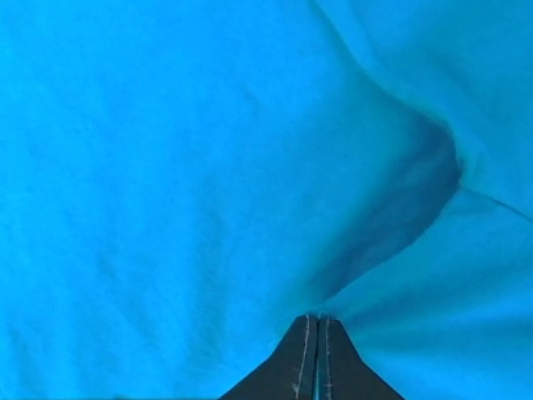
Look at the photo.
- Give the horizontal offset in the image from the fingertips to the blue cloth near <474, 156>.
- 4.8 centimetres right
- At what distance from the camera does the blue cloth near <474, 156> appear?
- about 15.8 centimetres
